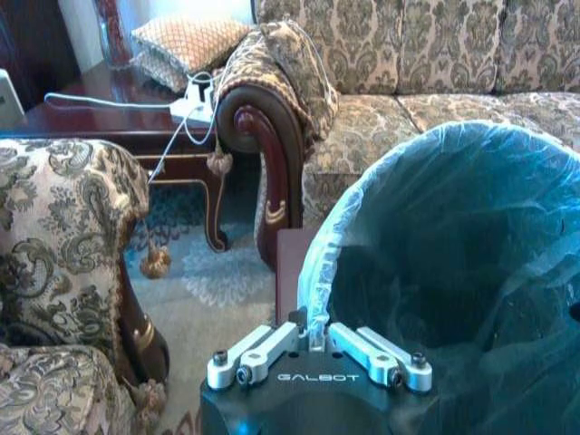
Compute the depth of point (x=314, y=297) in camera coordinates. 16.7 cm
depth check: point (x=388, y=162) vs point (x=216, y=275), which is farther Point (x=216, y=275)
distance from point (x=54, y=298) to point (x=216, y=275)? 76.0 cm
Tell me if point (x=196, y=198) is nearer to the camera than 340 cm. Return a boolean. True
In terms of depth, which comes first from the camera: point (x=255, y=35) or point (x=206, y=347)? Point (x=206, y=347)
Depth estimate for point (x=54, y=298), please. 62.1 cm
